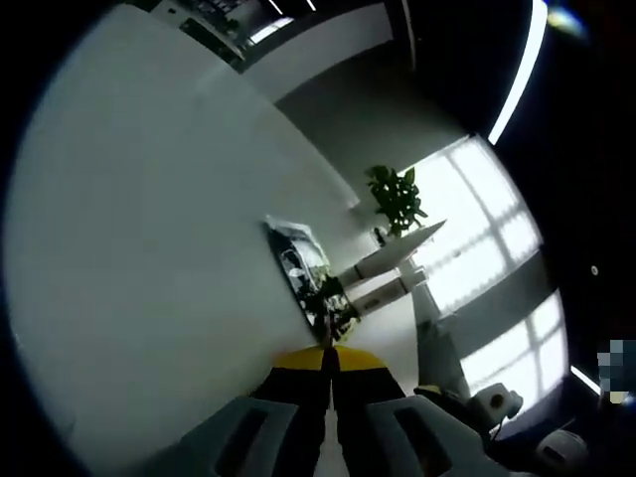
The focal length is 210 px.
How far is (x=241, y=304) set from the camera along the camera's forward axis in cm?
13.0

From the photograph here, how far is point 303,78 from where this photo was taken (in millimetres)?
1947

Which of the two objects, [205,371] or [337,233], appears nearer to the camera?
[205,371]

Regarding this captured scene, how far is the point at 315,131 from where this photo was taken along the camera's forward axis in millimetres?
2505

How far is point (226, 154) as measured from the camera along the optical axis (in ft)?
0.679

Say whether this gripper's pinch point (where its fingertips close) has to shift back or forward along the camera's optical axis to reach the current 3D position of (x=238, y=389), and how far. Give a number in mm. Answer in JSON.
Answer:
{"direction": "back", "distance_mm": 35}

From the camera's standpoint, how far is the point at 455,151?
2.049 metres

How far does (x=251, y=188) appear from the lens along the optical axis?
8.91 inches

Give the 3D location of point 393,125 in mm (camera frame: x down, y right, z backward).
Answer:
(-1567, 818, -2218)

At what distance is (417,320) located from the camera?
2116mm

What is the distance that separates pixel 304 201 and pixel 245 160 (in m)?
0.150

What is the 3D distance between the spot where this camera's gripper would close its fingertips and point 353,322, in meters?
0.149

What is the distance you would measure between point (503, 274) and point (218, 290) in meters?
2.754

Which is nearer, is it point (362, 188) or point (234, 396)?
point (234, 396)

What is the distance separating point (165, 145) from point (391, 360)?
431 mm

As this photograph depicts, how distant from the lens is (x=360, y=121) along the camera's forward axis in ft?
7.666

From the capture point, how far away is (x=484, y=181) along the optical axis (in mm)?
1930

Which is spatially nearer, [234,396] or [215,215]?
[234,396]

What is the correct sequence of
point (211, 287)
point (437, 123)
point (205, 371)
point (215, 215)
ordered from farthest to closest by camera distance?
1. point (437, 123)
2. point (215, 215)
3. point (211, 287)
4. point (205, 371)

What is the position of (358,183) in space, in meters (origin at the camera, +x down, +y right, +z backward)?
(-0.784, 0.355, -2.354)

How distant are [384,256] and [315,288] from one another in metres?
0.116

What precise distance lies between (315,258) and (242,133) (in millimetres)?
234

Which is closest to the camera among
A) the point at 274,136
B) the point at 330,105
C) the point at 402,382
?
the point at 402,382

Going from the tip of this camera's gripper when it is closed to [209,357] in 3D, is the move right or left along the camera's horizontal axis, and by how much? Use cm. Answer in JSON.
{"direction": "left", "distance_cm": 5.9}

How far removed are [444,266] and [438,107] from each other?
2.074m

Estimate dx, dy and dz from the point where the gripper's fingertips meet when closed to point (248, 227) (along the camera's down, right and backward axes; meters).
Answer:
(-0.072, -0.071, -0.060)

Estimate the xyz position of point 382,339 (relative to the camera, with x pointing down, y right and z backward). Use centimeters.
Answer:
(16.1, 9.8, -35.0)
